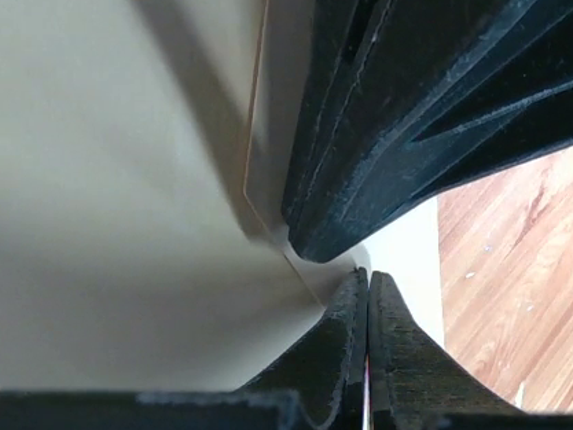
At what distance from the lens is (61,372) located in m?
0.112

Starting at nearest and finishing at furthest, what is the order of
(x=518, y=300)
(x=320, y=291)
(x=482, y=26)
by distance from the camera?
(x=482, y=26) < (x=320, y=291) < (x=518, y=300)

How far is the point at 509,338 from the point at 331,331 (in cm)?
14.8

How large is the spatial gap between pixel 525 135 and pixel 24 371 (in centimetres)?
9.9

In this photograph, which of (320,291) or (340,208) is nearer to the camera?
(340,208)

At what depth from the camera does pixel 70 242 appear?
105 millimetres

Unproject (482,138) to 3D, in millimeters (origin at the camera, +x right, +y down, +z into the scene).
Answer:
(38, -15, 110)

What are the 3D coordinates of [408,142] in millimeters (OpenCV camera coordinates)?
(20, -12, 96)

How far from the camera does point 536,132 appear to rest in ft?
0.354

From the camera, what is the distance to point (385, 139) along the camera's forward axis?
3.41 inches

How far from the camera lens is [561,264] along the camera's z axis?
231 millimetres

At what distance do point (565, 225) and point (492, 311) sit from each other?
0.163 ft

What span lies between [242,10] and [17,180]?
0.048m

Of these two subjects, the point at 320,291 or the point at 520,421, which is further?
the point at 320,291

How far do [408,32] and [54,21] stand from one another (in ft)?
0.173

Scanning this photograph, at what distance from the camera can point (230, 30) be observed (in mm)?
110

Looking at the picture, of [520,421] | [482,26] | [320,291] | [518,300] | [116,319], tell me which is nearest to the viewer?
[520,421]

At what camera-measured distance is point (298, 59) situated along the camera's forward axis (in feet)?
0.394

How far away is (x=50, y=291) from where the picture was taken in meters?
0.106

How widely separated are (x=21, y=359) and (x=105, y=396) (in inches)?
3.14

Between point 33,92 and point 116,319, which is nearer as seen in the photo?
point 33,92

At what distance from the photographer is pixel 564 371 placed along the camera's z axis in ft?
0.886

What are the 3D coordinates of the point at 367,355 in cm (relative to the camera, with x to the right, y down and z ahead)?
(1.3, 2.3, 9.5)
